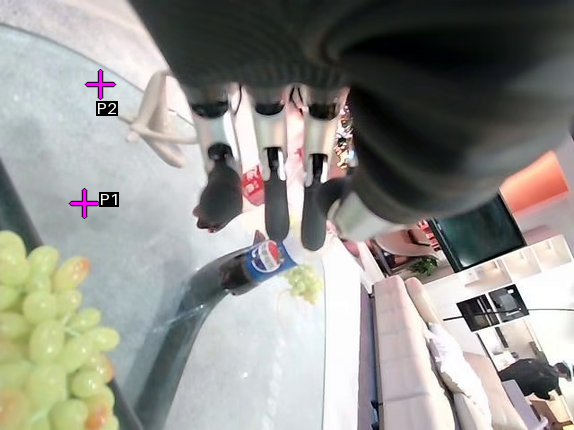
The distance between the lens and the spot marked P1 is 329mm.
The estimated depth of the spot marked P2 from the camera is 417mm.
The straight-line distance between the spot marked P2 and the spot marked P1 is 208mm.
